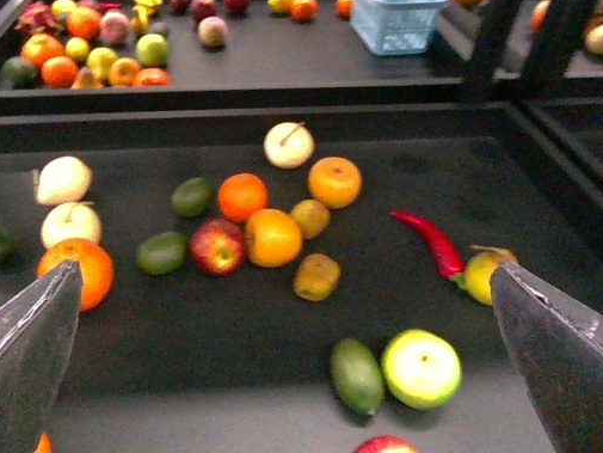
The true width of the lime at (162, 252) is 3.0 in.
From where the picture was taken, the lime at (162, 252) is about 27.4 in away.
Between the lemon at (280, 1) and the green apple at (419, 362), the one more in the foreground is the green apple.
